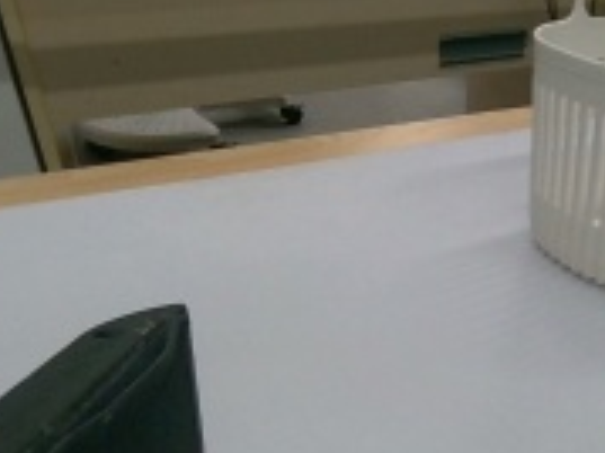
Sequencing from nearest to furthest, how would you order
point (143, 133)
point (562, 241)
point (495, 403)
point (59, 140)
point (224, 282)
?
point (495, 403), point (562, 241), point (224, 282), point (59, 140), point (143, 133)

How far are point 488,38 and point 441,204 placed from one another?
129.5cm

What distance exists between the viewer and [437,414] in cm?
25.2

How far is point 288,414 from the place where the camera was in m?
0.261

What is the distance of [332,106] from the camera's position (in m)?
2.119

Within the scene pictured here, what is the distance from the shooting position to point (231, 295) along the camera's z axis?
1.096 feet

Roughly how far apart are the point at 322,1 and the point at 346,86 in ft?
0.585

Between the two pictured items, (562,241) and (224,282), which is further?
(224,282)

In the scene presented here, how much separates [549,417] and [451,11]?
4.652 ft

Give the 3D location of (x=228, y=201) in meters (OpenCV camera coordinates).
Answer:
(-0.038, -0.013, 0.422)

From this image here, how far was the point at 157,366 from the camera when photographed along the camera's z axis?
84 millimetres

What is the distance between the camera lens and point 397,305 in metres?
0.315

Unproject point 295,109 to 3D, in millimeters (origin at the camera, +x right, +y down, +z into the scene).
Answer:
(-8, -336, 2223)

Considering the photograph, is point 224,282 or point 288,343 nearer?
point 288,343

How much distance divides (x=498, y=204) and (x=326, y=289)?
12.1 cm

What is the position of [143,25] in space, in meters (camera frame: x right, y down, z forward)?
(-0.270, -0.353, 1.420)

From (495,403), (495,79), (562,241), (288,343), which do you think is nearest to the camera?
(495,403)

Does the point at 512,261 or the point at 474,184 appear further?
the point at 474,184

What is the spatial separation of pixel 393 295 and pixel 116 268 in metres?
0.131

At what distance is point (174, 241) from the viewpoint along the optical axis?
0.383 meters

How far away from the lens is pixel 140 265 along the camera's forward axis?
365 millimetres

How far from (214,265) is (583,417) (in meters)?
0.188

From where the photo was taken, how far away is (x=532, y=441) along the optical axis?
23.4 cm
